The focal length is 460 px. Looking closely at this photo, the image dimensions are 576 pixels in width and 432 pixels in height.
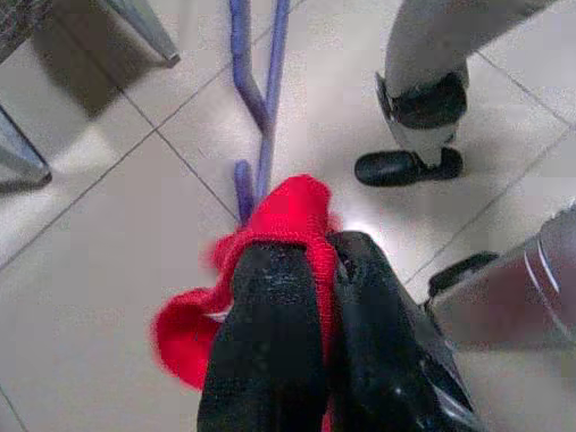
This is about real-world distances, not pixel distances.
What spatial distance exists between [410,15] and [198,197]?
56.0 cm

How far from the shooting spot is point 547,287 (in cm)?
30.6

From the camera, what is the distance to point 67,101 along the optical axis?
3.138 ft

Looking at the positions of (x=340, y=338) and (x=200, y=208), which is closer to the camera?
(x=340, y=338)

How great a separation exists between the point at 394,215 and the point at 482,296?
0.443 m

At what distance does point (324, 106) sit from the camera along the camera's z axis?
87.8 cm

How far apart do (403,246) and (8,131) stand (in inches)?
32.95

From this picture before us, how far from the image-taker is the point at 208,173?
0.885 metres

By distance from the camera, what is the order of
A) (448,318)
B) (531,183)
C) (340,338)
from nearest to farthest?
(340,338)
(448,318)
(531,183)

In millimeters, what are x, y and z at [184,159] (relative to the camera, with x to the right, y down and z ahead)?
(-204, -110, 898)

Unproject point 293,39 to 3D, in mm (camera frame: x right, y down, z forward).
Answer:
(9, -352, 918)

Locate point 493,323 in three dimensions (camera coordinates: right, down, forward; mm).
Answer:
(163, 86, 373)

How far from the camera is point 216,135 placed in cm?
89.8

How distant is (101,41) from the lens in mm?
974

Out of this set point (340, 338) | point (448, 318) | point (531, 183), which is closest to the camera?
point (340, 338)

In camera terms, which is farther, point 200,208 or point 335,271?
point 200,208

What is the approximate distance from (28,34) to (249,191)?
1.427 ft

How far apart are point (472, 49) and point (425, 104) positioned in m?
0.102

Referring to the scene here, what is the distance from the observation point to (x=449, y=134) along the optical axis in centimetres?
60.6

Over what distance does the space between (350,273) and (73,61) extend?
1.073 meters

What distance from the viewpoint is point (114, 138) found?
36.48 inches

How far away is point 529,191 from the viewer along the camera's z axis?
0.806 meters

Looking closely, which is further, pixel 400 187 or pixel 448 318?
pixel 400 187
